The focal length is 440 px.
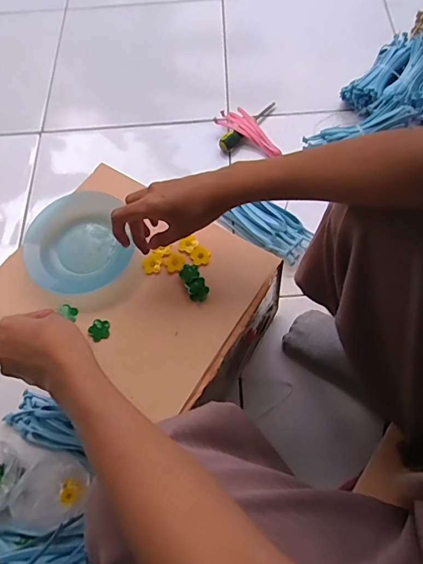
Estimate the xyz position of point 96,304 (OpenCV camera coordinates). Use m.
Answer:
(-0.127, 0.023, 0.507)

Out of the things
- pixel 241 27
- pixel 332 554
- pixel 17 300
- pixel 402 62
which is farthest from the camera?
pixel 241 27

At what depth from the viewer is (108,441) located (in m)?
0.300

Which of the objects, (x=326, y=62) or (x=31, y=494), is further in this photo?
(x=326, y=62)

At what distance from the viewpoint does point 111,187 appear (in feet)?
1.843

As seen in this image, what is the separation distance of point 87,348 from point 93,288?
0.164 metres

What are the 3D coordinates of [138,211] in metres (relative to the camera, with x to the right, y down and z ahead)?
(-0.070, -0.070, 0.426)

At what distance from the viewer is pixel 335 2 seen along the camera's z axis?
98.4 cm

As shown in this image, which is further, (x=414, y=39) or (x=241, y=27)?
(x=241, y=27)

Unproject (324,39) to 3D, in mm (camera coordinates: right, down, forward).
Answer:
(305, -654, 1101)

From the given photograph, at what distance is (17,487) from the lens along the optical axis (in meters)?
0.631

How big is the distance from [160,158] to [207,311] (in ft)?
1.522

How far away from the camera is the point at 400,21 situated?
96.4 cm

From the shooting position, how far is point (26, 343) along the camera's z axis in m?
0.375

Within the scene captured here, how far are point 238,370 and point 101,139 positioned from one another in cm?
51.1

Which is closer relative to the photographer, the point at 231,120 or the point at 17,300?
the point at 17,300

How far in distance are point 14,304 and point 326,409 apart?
1.511 ft

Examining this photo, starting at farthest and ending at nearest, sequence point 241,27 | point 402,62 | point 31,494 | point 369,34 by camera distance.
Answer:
point 241,27
point 369,34
point 402,62
point 31,494

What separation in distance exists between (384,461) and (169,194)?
15.76 inches

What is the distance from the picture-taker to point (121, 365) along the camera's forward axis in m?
0.481

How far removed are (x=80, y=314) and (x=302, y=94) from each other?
1.131 m

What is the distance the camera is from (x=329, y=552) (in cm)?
34.9

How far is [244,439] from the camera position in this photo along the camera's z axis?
0.425 meters
